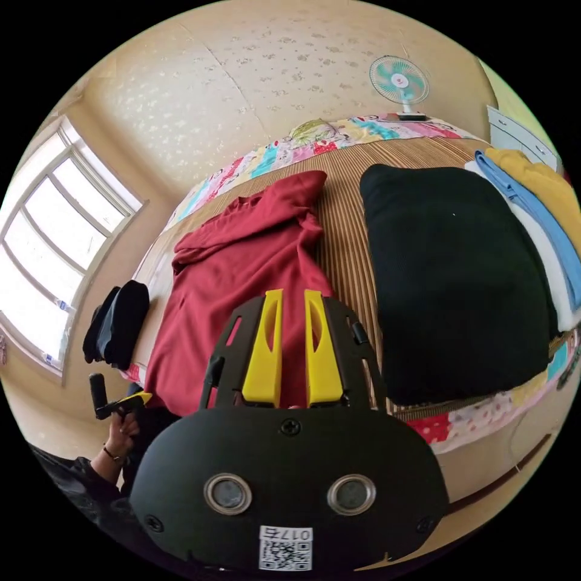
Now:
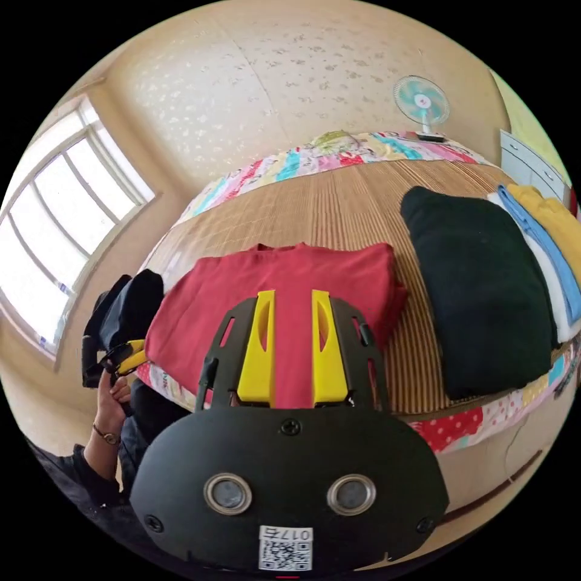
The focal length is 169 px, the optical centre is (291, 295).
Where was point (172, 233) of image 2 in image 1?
[159, 241]
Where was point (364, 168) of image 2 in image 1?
[336, 154]
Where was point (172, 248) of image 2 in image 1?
[158, 256]
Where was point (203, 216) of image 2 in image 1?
[185, 221]
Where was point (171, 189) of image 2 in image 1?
[157, 196]
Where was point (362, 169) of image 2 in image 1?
[334, 155]
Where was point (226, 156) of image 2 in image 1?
[207, 158]
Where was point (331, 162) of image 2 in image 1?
[305, 152]
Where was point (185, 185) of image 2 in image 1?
[170, 191]
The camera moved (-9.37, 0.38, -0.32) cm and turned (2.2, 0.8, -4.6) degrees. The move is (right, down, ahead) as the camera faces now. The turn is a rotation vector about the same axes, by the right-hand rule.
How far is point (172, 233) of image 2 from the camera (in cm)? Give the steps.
Same point in image 1: (159, 241)
Lens distortion: too large to triangulate
Depth ≈ 99.4 cm
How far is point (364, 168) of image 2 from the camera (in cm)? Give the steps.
Same point in image 1: (336, 154)
Lens distortion: too large to triangulate
Depth ≈ 57.1 cm
